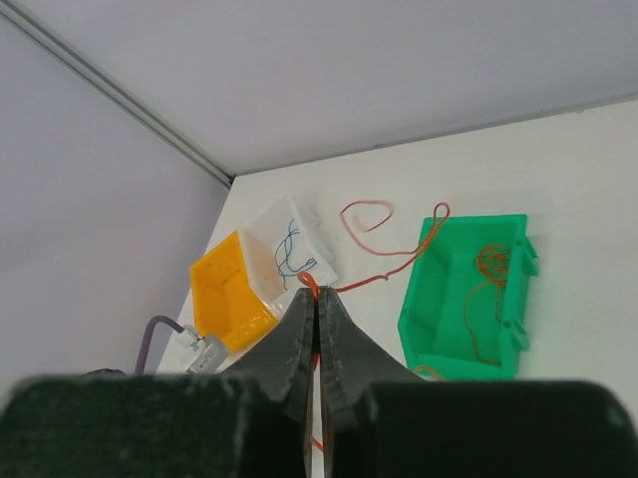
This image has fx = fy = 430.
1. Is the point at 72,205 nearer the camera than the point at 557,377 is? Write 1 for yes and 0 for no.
0
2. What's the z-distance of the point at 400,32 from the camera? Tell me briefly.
Somewhere near 56.1 centimetres.
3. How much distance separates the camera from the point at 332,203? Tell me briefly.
Depth: 76.3 centimetres.
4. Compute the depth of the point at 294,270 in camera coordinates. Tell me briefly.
That's 72.7 centimetres.
